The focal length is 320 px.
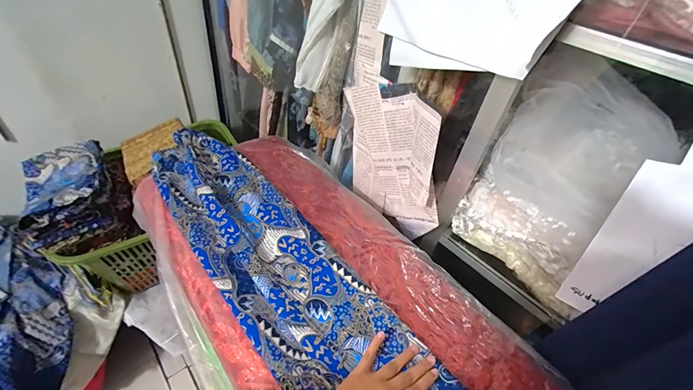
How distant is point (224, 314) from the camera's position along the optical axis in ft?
1.453

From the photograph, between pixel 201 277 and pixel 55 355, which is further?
pixel 55 355

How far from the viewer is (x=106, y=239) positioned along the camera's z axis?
0.826 metres

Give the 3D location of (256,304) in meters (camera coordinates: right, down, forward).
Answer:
(-0.125, 0.153, 0.446)

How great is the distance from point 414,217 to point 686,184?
1.272ft

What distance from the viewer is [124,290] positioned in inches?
39.70

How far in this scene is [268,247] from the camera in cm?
51.3

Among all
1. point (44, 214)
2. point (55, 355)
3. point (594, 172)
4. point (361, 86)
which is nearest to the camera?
point (594, 172)

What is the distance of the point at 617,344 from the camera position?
16.11 inches

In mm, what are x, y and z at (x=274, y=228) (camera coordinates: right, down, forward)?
(-121, 56, 534)

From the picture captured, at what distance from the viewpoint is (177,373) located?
1.207 metres

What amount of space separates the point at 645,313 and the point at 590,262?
0.258 feet

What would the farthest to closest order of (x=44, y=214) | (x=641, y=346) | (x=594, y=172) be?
1. (x=44, y=214)
2. (x=594, y=172)
3. (x=641, y=346)

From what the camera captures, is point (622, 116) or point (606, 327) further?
point (622, 116)

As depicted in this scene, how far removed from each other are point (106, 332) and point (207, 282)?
2.565 ft

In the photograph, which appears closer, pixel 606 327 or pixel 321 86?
pixel 606 327

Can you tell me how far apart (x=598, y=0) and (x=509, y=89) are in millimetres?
130

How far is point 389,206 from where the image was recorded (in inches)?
27.21

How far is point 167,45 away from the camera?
1049 millimetres

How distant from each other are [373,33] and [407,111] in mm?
148

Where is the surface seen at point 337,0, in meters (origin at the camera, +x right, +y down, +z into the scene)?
(-0.017, -0.377, 0.621)

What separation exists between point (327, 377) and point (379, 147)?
1.328ft
